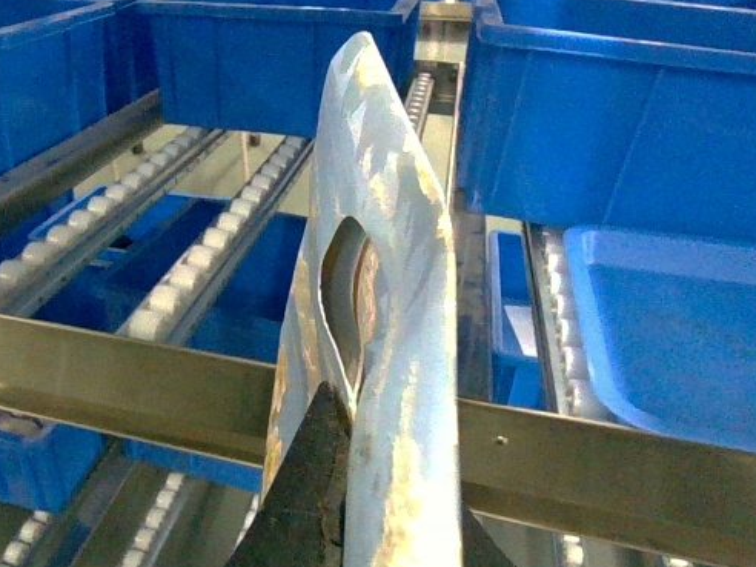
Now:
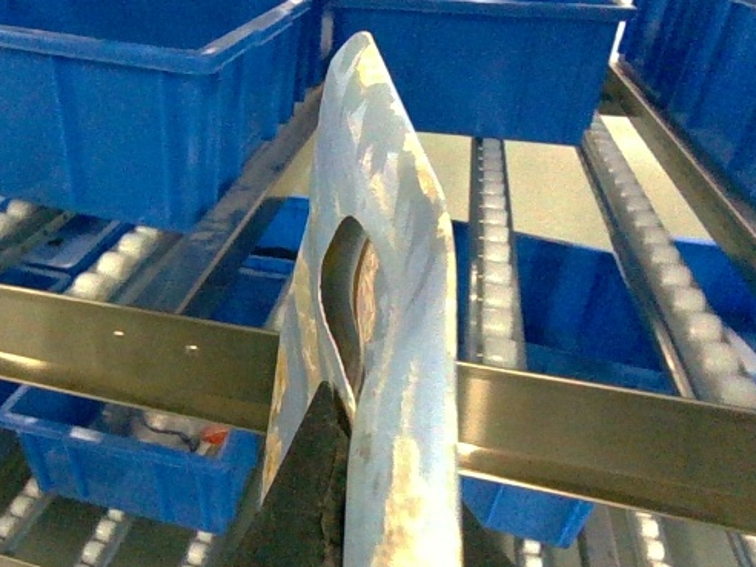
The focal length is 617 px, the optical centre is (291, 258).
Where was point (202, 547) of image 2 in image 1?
[35, 525]
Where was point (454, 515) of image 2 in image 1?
on the gripper
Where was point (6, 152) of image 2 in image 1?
out of view
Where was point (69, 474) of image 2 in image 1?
out of view
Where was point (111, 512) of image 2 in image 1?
out of view
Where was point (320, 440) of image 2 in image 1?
on the gripper
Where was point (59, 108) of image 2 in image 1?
out of view
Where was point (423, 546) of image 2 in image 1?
on the gripper
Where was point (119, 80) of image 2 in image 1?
out of view
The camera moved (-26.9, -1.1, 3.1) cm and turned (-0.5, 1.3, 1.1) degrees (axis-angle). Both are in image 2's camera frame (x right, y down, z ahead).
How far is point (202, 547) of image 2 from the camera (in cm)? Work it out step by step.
In image 1: (35, 525)
Lens distortion: small
With the camera's turn undone = (35, 525) rotated by (0.5, -1.3, -1.1) degrees = (25, 526)
Parallax in x = 25 - 202 = -177 px
Pixels from centre = 25 - 291 = -266 px
Depth = (focal length * move right - pixels from centre * move ahead) / parallax = (617 * (-26.9) - (-266) * 3.1) / (-177) = (-16597.3 - (-824.6)) / (-177) = -15772.7 / (-177) = 89.1 cm
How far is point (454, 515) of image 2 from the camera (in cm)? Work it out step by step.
In image 1: it moves with the camera, so can't triangulate
Depth ~ 6.3 cm
